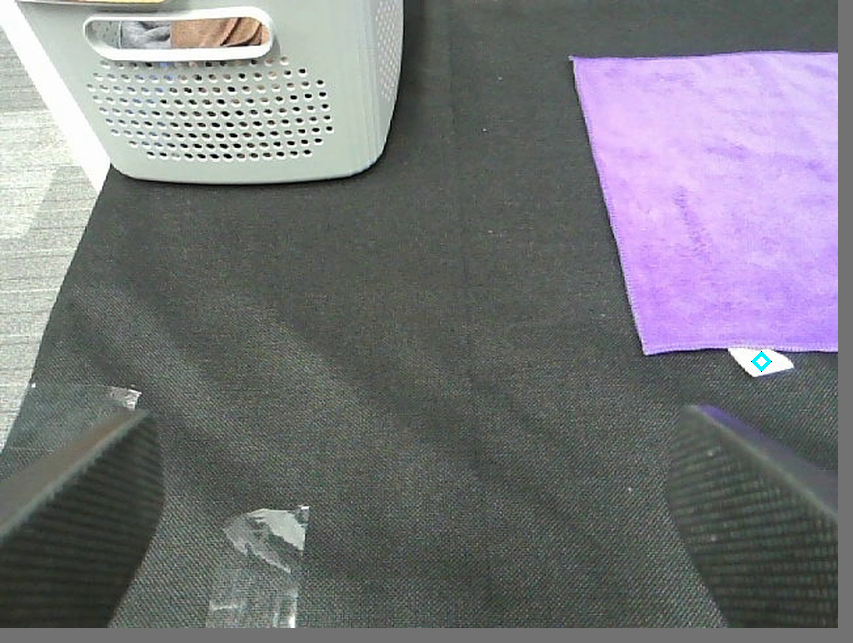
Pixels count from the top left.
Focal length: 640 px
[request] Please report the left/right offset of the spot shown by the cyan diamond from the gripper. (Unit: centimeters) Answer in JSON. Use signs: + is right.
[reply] {"right_cm": 21.8}
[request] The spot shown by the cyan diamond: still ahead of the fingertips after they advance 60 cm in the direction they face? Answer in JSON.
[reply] {"estimate": false}
